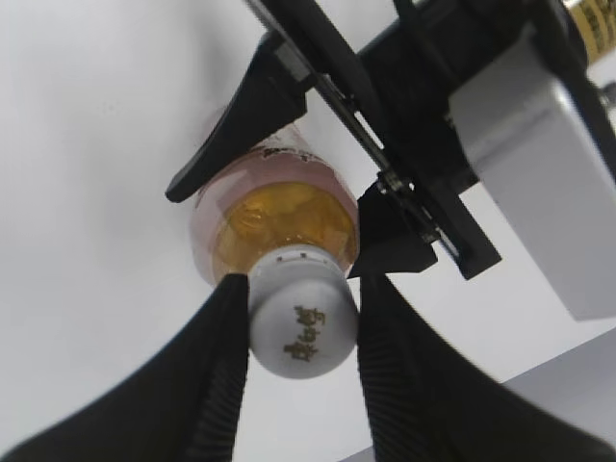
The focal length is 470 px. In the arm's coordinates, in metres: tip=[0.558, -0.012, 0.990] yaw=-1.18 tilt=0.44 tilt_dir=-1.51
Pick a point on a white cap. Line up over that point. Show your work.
White cap: pixel (302, 305)
Going straight down, the gripper lands at: (305, 312)
Gap right in the picture ≈ -0.005 m
Gap up in the picture ≈ 0.010 m
Picture right, in the arm's axes = (cos(yaw), sin(yaw)) = (cos(-1.18), sin(-1.18)) = (0.381, -0.925)
Picture up, in the arm's axes = (-sin(yaw), cos(yaw)) = (0.925, 0.381)
Move = gap right * picture right + gap up * picture up = -0.005 * (0.381, -0.925) + 0.010 * (0.925, 0.381) = (0.007, 0.008) m
Goal = tip + move = (0.558, -0.012) + (0.007, 0.008) = (0.565, -0.004) m
Length of the move = sqrt(0.007^2 + 0.008^2) = 0.011 m
Lined up before moving (within 0.02 m)? 0.011 < 0.02, so yes
